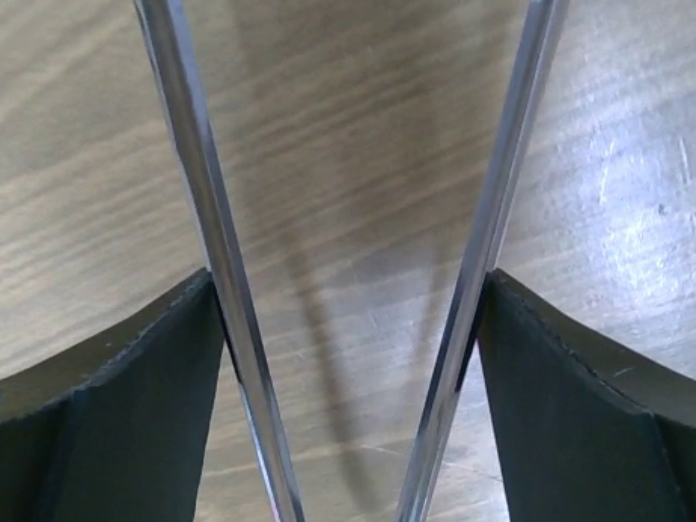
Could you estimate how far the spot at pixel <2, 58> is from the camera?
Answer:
Maybe 173 millimeters.
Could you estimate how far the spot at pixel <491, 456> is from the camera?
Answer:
Maybe 184 millimeters.
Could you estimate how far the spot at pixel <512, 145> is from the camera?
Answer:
Maybe 158 millimeters.
